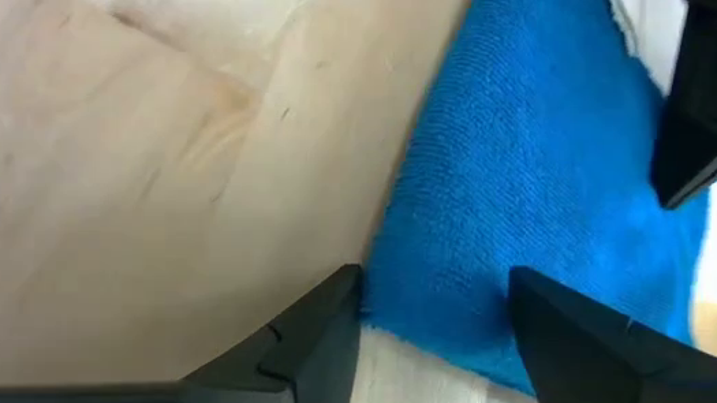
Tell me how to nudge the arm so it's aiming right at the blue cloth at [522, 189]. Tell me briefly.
Translate 2.5 centimeters right and 1.5 centimeters up.
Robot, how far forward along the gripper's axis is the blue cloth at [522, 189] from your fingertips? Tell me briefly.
2.9 centimeters more.
